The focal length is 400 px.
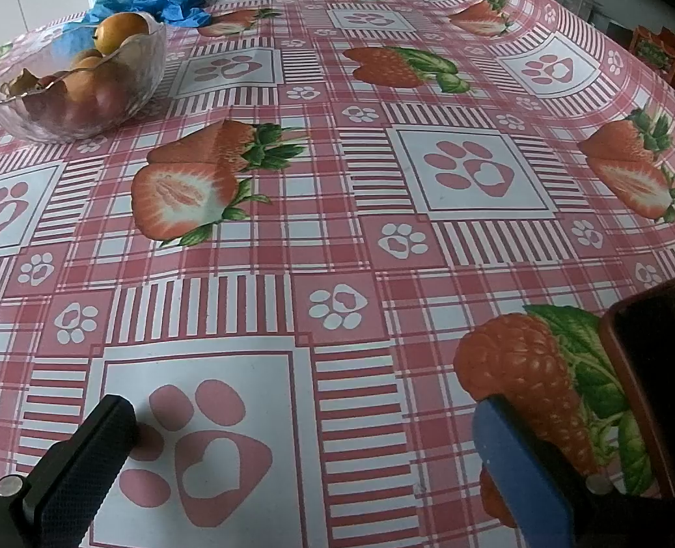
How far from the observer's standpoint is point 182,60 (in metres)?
0.264

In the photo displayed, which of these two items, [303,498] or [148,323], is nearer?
[303,498]

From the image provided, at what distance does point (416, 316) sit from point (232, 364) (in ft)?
0.211

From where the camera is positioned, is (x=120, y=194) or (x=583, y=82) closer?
(x=120, y=194)

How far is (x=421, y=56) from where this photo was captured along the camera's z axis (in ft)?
0.918

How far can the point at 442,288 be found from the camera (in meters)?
0.145

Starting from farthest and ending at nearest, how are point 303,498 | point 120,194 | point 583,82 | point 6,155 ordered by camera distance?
point 583,82
point 6,155
point 120,194
point 303,498

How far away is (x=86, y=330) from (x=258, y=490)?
84 millimetres

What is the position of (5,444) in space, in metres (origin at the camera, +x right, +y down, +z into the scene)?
(-0.113, 0.059, 0.093)

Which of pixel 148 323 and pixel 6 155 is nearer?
pixel 148 323

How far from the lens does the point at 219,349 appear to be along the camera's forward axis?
0.408 ft

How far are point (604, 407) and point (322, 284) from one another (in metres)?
0.117

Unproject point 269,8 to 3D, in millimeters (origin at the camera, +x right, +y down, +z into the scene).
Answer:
(-65, -280, 351)

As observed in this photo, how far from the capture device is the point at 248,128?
0.201 m

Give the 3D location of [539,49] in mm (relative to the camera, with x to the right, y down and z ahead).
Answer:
(184, -199, 283)

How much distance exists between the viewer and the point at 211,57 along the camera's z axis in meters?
0.266

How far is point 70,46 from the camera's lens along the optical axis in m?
0.216

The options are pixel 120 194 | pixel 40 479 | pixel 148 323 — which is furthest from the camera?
pixel 120 194

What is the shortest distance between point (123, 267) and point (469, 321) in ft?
0.436

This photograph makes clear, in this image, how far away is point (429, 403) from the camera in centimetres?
11.8

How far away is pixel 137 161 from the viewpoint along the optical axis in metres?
0.184

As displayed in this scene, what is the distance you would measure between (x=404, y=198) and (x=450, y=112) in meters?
0.093

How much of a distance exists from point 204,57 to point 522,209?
250mm
